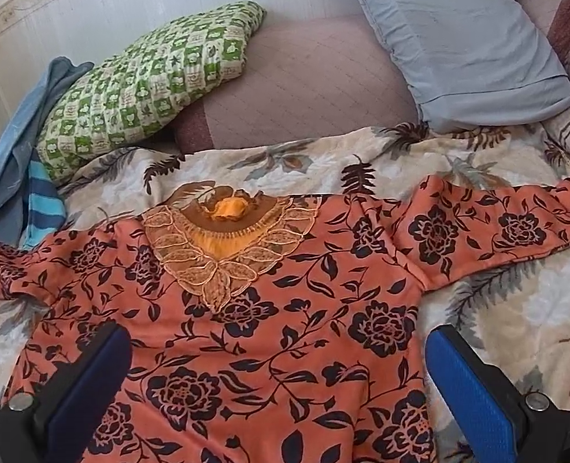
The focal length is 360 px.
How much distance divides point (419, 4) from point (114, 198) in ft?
2.345

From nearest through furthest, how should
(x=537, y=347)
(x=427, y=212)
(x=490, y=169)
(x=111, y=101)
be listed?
(x=537, y=347) → (x=427, y=212) → (x=490, y=169) → (x=111, y=101)

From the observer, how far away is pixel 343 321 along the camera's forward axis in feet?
1.159

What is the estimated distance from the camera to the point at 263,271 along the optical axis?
17.03 inches

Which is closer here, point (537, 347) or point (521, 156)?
point (537, 347)

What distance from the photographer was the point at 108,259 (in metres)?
0.496

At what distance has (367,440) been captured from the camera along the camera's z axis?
258 millimetres

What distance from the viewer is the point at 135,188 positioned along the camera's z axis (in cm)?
65.0

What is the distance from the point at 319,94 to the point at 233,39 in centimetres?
20.8

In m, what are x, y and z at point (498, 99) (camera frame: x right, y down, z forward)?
(0.385, -0.233, 0.521)

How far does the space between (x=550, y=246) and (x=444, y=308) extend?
0.632 feet

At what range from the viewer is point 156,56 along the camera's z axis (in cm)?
63.9

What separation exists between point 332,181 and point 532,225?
1.040 ft

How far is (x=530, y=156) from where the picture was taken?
1.758 feet

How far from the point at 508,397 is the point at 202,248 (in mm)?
453

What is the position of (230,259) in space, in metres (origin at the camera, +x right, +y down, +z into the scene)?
(-0.071, 0.038, 0.463)

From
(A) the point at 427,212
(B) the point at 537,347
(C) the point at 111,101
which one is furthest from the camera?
(C) the point at 111,101

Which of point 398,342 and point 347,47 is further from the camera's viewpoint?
point 347,47

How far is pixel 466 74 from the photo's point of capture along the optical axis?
528 mm

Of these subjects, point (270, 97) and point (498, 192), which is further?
point (270, 97)

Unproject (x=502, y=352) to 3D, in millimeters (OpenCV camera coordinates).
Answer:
(215, 121, 290)

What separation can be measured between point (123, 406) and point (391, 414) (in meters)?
0.260

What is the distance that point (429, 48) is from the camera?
0.537m
